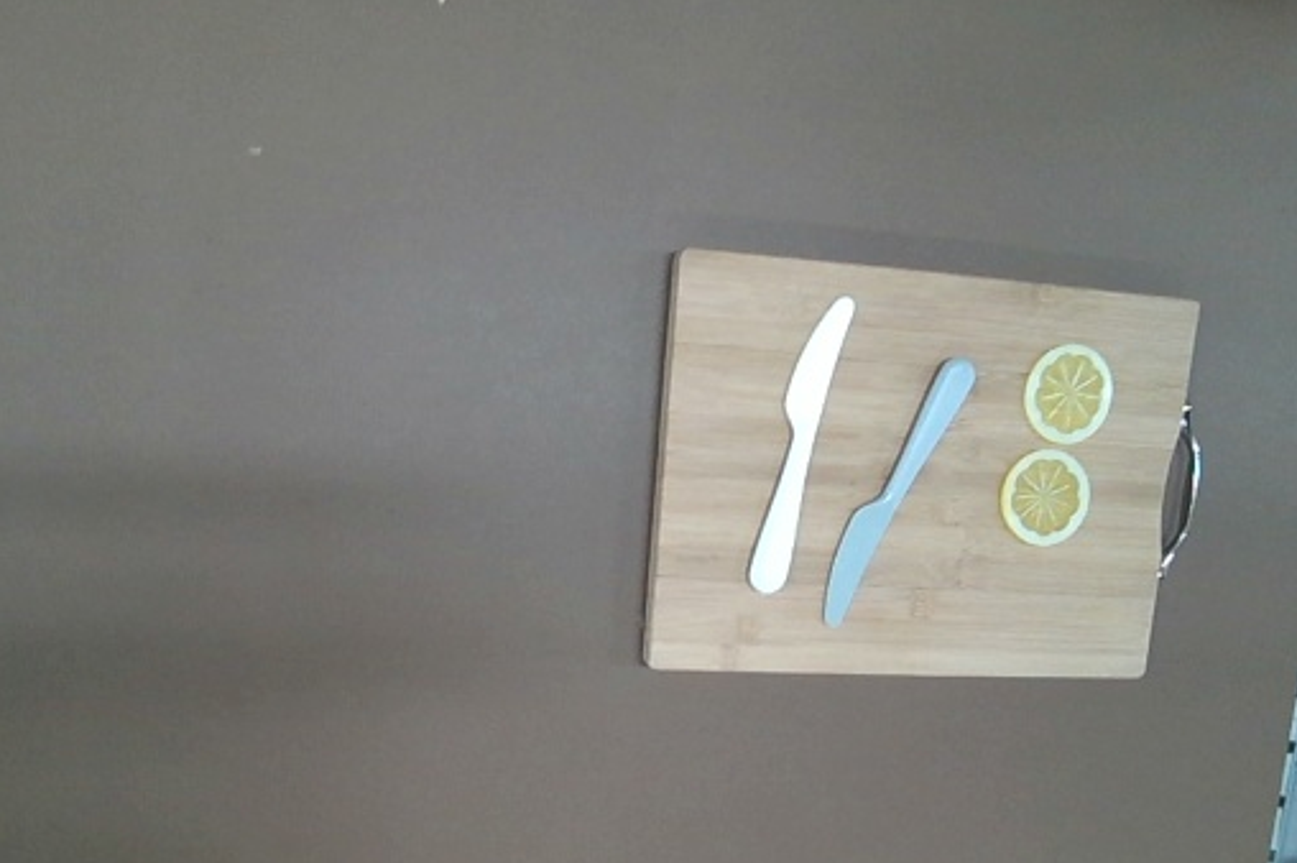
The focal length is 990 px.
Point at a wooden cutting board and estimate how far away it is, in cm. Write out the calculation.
Position in the image: (956, 598)
Edge pixels: (905, 672), (937, 275)
Apparent span = √((937 − 905)² + (672 − 275)²) = 398 px
Real span ≈ 23.5 cm
Depth = focal length × real span ÷ apparent span = 990 × 23.5 ÷ 398 = 58.5 cm
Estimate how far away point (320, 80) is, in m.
0.51
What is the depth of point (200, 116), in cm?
50.3
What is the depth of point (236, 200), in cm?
51.2
